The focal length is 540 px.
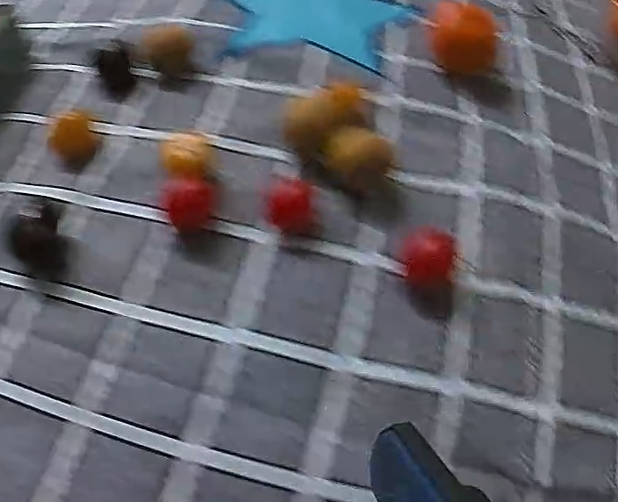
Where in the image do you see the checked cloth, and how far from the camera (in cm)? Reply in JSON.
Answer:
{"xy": [243, 467], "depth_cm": 15.8}

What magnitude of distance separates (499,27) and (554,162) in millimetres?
108

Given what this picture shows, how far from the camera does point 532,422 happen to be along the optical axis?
0.564 feet

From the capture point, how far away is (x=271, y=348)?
0.592 ft

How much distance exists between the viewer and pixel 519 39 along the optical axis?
0.958 feet

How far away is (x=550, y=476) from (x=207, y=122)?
201mm

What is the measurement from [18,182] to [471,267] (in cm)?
19.5

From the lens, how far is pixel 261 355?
17.9cm

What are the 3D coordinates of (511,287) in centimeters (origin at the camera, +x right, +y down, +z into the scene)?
(8.0, 1.3, 20.0)

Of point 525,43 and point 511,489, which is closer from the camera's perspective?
point 511,489

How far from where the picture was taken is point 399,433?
0.356ft

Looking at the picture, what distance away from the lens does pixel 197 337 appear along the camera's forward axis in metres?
0.18

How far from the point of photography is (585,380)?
0.596 ft

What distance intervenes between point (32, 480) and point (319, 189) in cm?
15.3

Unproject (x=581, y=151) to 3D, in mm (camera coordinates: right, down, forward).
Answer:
(141, -49, 245)

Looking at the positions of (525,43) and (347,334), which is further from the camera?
(525,43)

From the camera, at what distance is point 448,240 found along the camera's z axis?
0.624 ft

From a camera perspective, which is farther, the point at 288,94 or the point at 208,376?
the point at 288,94
